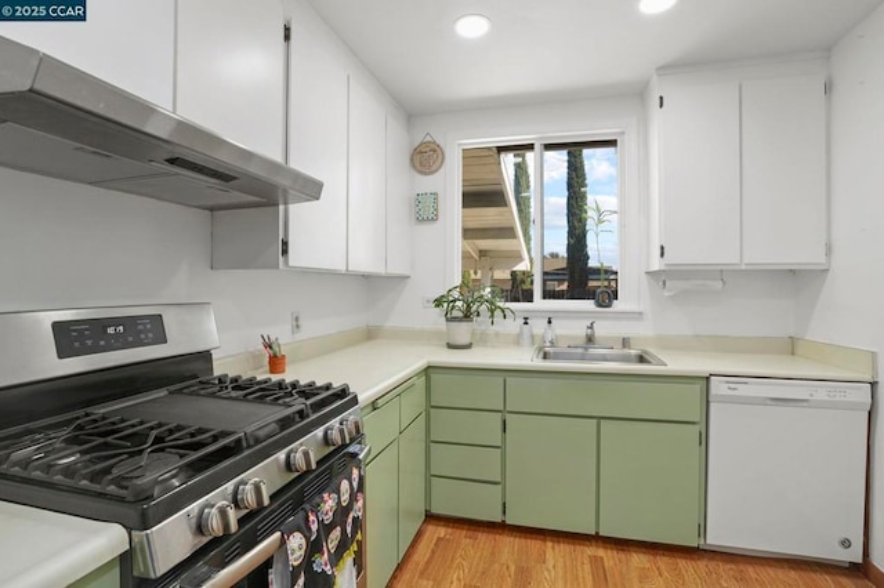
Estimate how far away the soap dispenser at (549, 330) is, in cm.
272.5
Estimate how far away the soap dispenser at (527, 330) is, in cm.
279.7
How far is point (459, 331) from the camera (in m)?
2.721
